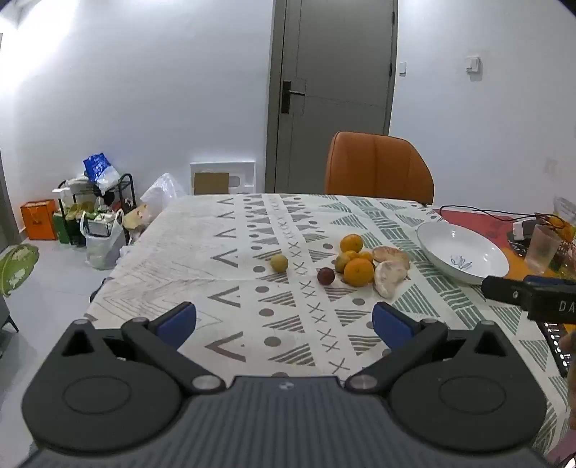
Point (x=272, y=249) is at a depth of 43 centimetres.
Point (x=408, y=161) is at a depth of 95 centimetres.
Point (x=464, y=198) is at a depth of 108 centimetres.
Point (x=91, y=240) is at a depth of 143 centimetres.
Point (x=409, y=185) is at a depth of 96 centimetres.
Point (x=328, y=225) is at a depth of 53 centimetres.
